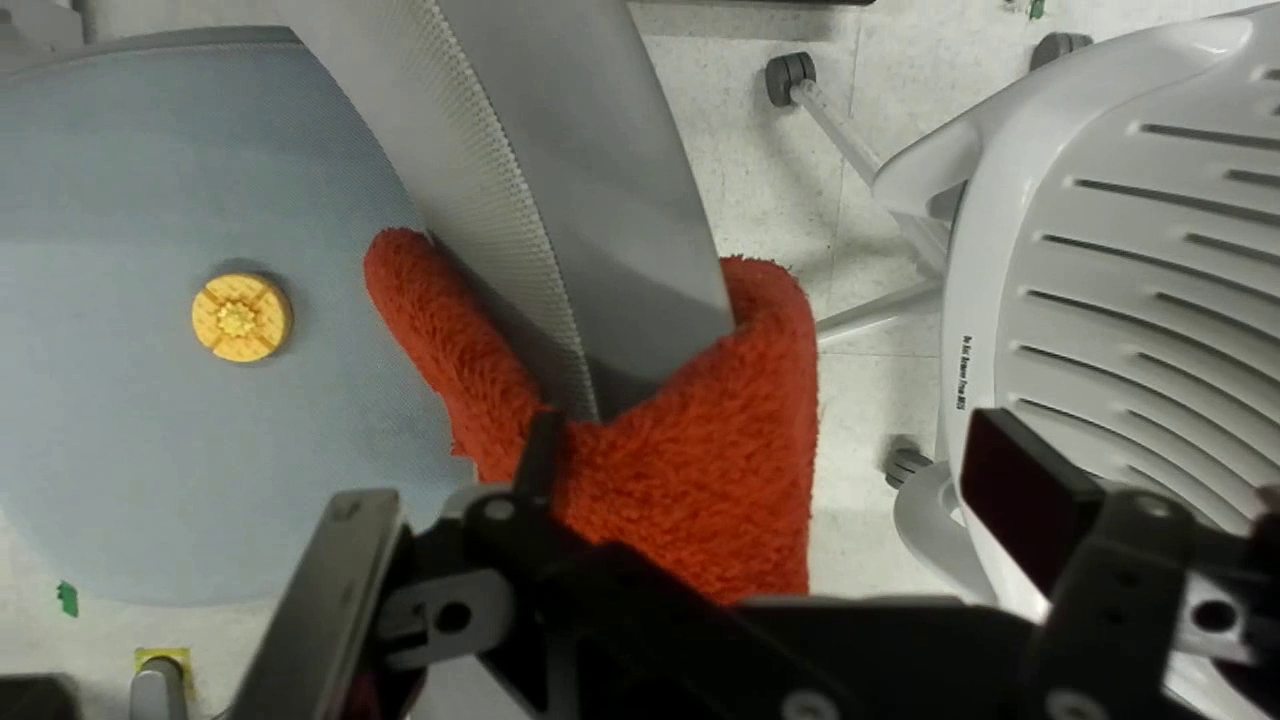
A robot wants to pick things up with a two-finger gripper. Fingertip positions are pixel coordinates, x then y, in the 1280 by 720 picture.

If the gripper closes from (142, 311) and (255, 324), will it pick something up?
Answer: No

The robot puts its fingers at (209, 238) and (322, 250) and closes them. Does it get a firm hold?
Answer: No

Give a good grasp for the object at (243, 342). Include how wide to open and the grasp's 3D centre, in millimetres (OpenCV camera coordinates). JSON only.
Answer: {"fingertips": [[222, 264], [270, 366]], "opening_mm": 90, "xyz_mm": [-321, -36, 602]}

